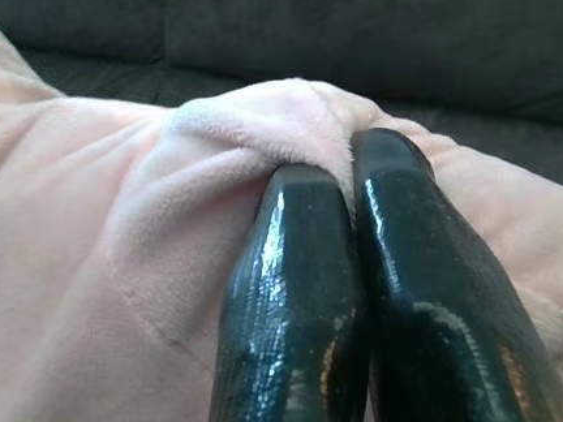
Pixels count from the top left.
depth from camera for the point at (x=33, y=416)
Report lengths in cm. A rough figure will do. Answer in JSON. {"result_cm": 9}
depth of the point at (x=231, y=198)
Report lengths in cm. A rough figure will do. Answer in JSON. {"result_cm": 9}
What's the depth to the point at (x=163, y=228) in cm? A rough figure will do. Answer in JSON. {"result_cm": 9}
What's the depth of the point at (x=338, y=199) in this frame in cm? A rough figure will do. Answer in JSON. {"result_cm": 7}
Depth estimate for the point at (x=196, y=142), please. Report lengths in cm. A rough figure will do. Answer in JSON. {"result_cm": 9}
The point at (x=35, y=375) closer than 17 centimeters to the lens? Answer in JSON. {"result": true}
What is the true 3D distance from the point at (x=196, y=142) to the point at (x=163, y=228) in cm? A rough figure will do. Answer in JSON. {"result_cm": 2}
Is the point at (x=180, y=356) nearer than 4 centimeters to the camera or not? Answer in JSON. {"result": false}
